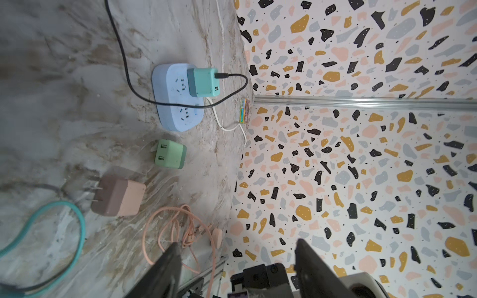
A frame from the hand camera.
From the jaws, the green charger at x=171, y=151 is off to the left as seen in the photo.
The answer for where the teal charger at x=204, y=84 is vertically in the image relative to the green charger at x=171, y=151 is up.
